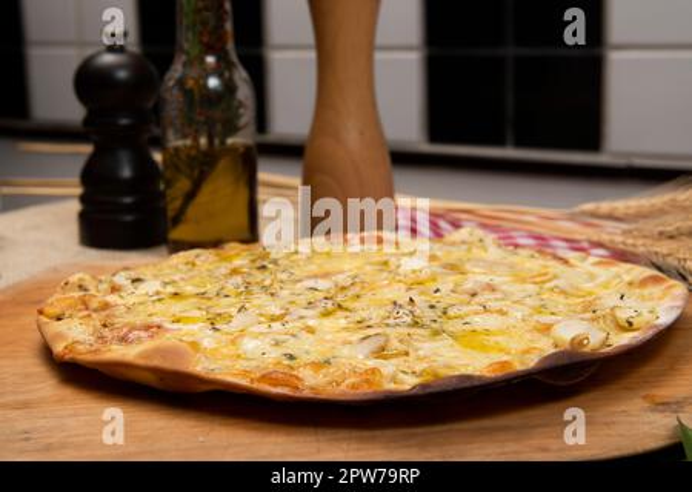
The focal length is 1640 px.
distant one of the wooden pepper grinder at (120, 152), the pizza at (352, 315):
The wooden pepper grinder
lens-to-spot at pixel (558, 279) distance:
855 mm
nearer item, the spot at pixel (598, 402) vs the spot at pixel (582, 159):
The spot at pixel (598, 402)
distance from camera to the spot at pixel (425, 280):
849 mm
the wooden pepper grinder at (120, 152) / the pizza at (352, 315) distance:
305 mm
